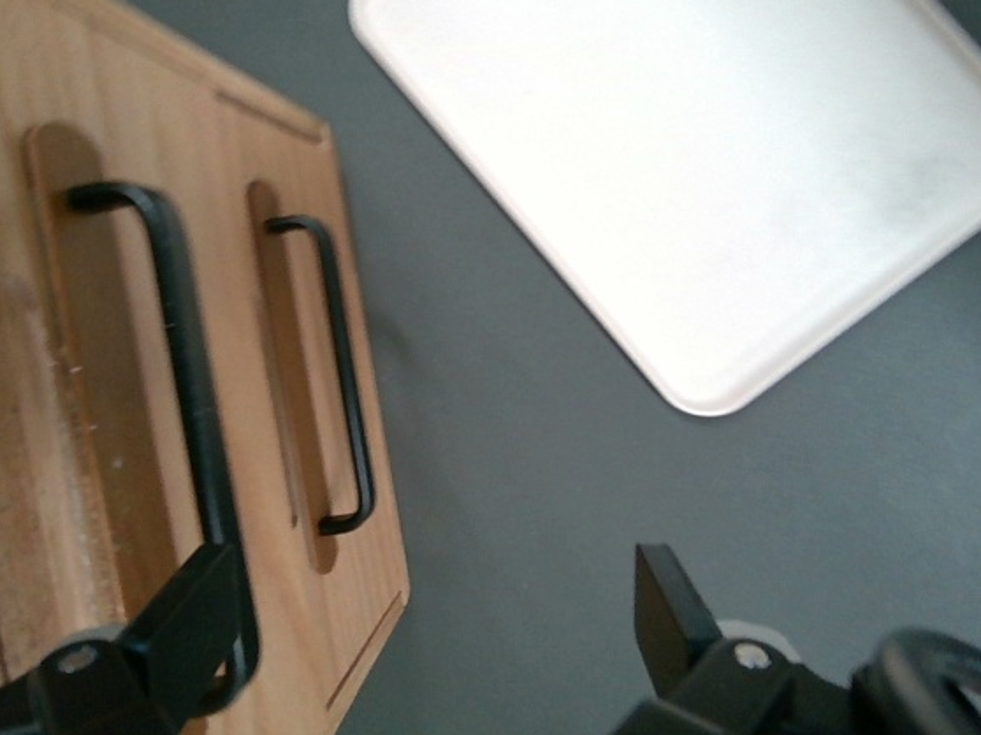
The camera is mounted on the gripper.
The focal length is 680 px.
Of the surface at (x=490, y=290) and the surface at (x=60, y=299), the surface at (x=490, y=290) is lower.
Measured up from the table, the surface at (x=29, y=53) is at 27.7 cm.
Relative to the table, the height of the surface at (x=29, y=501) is 31.0 cm.
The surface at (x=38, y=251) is 29.1 cm above the table.
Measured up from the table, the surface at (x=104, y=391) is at 27.9 cm.
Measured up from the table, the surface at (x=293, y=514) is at 16.3 cm.
